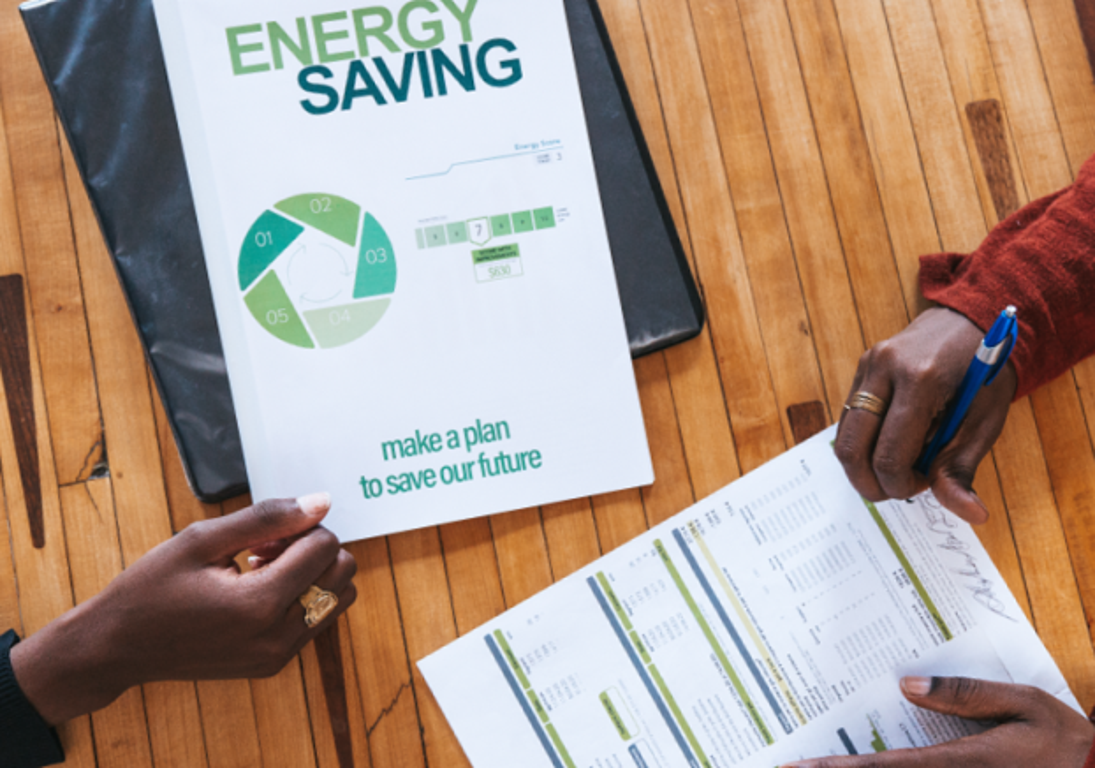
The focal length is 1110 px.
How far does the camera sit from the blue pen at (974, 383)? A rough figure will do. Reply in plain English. The camera is 55 cm from the blue pen at (974, 383).
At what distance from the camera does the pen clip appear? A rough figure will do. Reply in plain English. Approximately 54 cm.
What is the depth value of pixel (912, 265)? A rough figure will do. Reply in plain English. Roughly 65 cm.
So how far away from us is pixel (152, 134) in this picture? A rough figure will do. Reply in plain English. I'd say 62 cm.
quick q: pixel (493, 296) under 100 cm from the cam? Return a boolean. True
